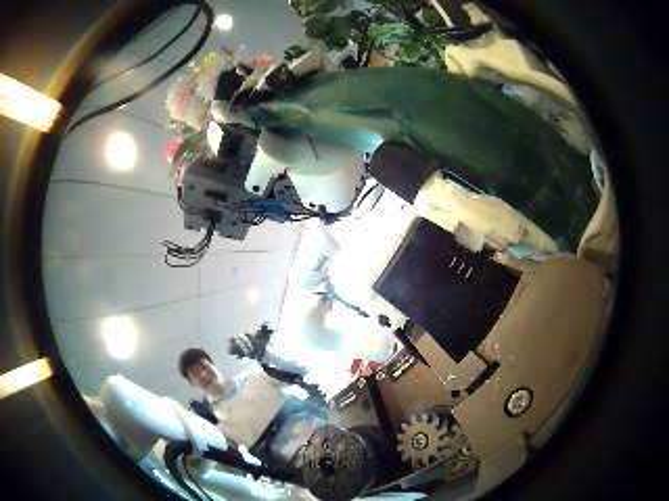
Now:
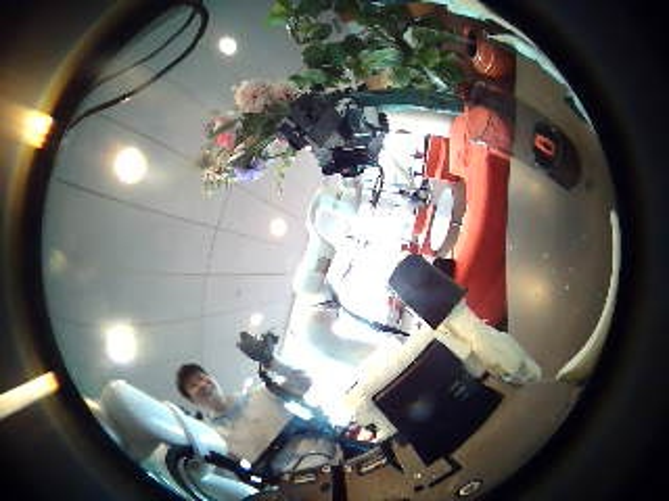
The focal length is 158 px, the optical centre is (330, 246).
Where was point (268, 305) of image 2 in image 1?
[264, 286]
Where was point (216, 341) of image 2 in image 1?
[214, 322]
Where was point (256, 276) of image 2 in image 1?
[252, 256]
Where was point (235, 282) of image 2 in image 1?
[231, 263]
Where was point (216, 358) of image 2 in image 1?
[215, 338]
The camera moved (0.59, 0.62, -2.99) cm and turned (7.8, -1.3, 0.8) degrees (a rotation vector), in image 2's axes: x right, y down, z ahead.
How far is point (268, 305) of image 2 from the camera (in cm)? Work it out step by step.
Same point in image 1: (264, 286)
Lens distortion: small
Corrected for the turn = (264, 286) rotated by (-7.8, 1.3, -0.8) degrees = (266, 310)
Disparity in y = 310 − 305 = 5 px, too small to triangulate
Depth by eye ≈ 281.1 cm
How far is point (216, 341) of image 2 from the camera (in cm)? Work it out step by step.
Same point in image 1: (214, 322)
Lens distortion: too large to triangulate
Depth by eye ≈ 176.2 cm
